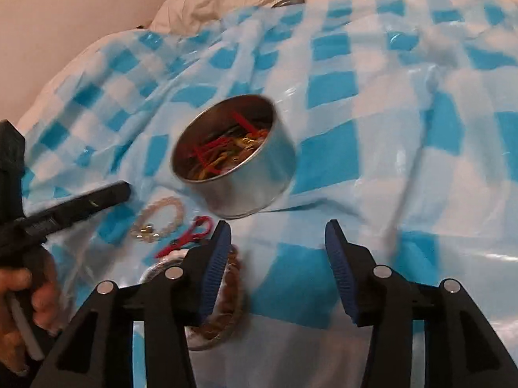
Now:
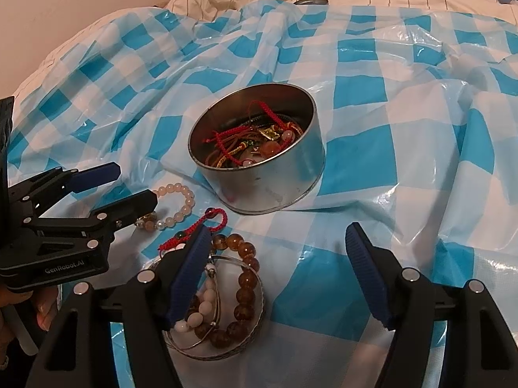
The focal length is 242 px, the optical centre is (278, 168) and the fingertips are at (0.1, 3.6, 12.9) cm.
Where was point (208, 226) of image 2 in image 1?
[196, 233]
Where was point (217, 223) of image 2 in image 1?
[204, 229]
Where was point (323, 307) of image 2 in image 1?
[294, 299]
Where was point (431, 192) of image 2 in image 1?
[399, 181]
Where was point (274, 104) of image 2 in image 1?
[248, 113]
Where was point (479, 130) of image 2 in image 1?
[445, 112]
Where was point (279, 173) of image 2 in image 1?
[249, 179]
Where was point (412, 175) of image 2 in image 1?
[376, 167]
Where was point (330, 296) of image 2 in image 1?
[301, 288]
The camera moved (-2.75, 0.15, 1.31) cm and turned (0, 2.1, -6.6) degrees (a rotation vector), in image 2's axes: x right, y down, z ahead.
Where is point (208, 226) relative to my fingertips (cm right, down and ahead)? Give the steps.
Match in image 1: (196, 233)
Lens distortion: too large to triangulate
Depth ≈ 17.5 cm
Right of the camera ≈ -5.3 cm
Down from the camera ≈ 4.4 cm
From the fingertips = (right, down, depth) − fingertips = (-5.3, 4.4, 17.5) − (0.1, 3.6, 12.9) = (-5.4, 0.8, 4.6) cm
Between the fingers? no
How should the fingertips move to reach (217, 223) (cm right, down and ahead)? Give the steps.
Match in image 1: (204, 229)
Lens distortion: too large to triangulate
Depth ≈ 17.8 cm
Right of the camera ≈ -4.7 cm
Down from the camera ≈ 4.2 cm
From the fingertips = (right, down, depth) − fingertips = (-4.7, 4.2, 17.8) − (0.1, 3.6, 12.9) = (-4.8, 0.6, 4.9) cm
Between the fingers? no
